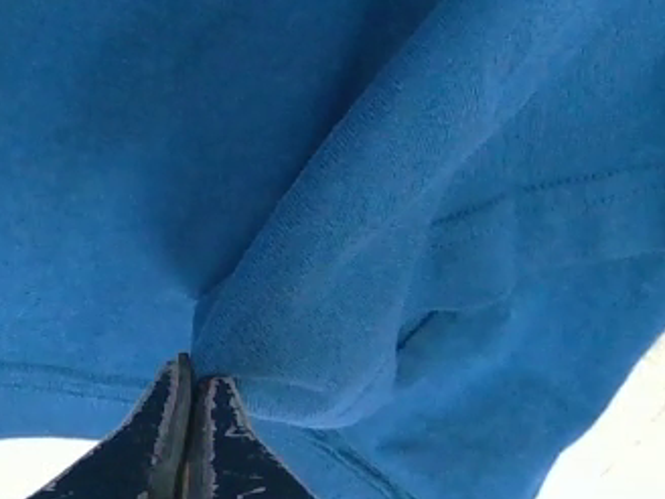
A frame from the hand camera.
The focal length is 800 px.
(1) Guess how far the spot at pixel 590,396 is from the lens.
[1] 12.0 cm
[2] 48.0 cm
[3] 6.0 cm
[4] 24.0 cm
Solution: [4] 24.0 cm
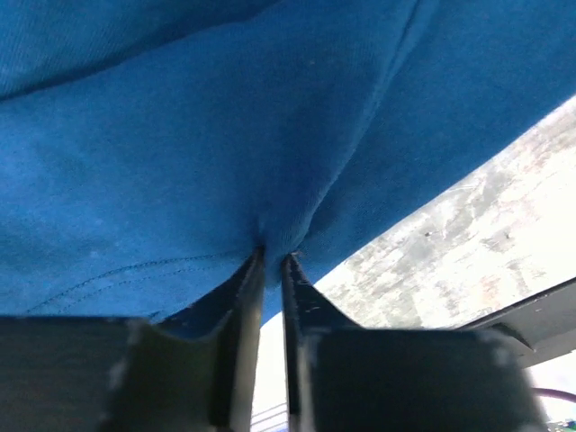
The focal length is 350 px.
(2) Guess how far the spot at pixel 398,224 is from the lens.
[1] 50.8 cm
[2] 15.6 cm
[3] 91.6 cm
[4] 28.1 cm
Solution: [2] 15.6 cm
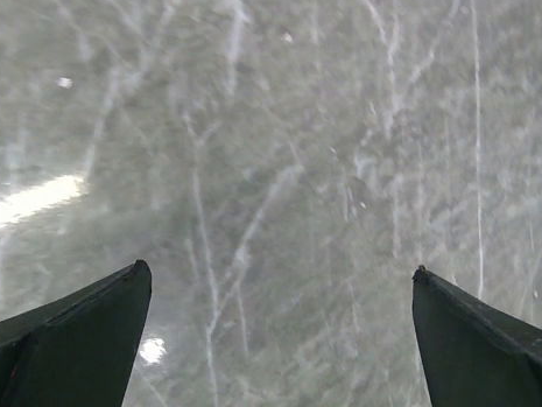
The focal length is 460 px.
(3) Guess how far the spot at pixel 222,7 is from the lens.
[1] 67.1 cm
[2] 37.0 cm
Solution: [2] 37.0 cm
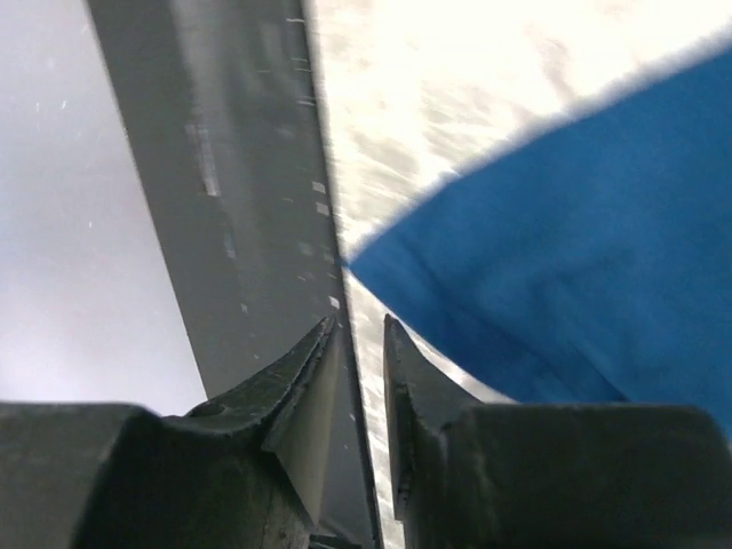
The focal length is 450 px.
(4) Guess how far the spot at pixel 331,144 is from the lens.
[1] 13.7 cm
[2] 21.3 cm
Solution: [2] 21.3 cm
